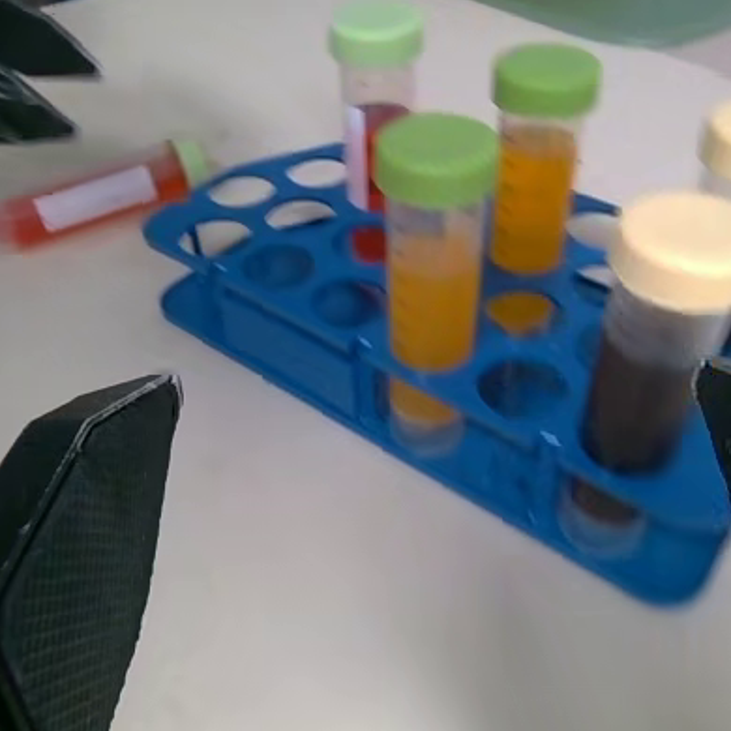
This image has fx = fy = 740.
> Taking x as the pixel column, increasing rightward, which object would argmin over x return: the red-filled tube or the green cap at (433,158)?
the red-filled tube
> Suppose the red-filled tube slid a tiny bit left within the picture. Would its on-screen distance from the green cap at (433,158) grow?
yes
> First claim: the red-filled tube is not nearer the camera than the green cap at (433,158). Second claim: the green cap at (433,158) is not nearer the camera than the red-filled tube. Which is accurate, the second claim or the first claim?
the first claim
